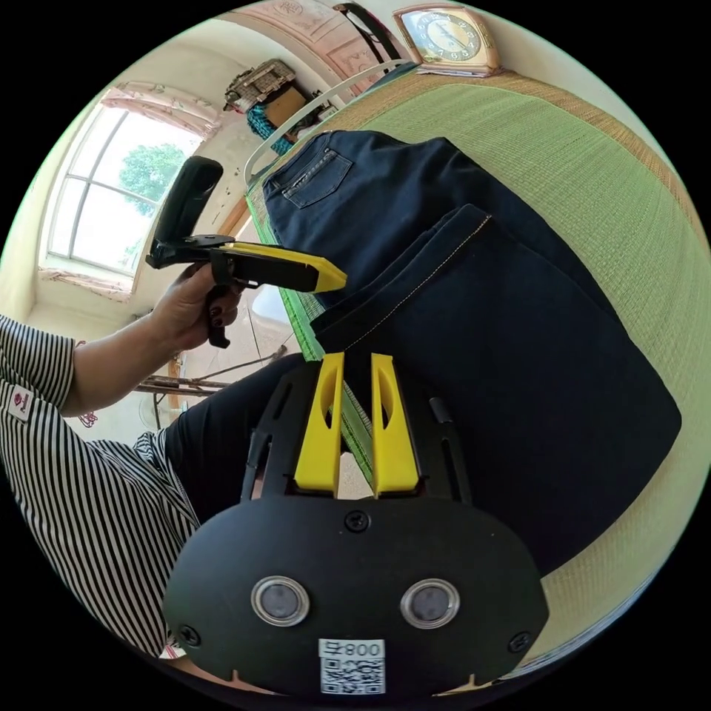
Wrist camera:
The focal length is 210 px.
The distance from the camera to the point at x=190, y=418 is 0.305 meters.
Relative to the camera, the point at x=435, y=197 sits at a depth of 0.234 meters.
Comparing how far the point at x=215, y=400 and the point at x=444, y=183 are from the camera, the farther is the point at x=215, y=400.
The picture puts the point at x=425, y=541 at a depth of 0.040 meters.
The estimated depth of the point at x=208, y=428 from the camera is 0.288 meters.
